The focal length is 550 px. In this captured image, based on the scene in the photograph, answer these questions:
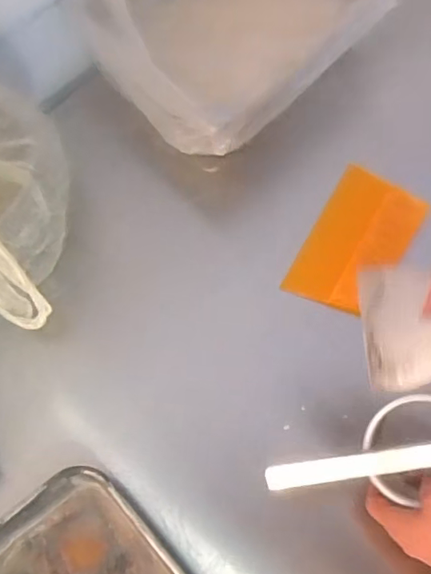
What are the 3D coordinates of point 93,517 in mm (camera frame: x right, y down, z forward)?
(-128, 245, 554)

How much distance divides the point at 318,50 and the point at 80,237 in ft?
1.170

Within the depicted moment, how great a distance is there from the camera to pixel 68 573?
1.734 ft

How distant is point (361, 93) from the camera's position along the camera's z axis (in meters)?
0.826

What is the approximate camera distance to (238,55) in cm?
69.7

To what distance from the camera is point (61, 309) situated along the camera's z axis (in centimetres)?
67.1

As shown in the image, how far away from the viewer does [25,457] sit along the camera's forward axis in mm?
614

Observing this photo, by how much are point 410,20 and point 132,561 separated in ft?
2.699

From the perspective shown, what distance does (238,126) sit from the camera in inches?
25.63

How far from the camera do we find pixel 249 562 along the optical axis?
0.592m

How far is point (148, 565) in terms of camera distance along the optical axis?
52.9 centimetres

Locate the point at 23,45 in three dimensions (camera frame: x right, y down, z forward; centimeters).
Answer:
(-22.6, -27.6, 73.9)

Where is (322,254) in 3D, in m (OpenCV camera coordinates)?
(0.128, -0.032, 0.661)

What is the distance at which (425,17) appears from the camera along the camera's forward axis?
87.3 cm

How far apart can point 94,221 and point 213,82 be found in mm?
212
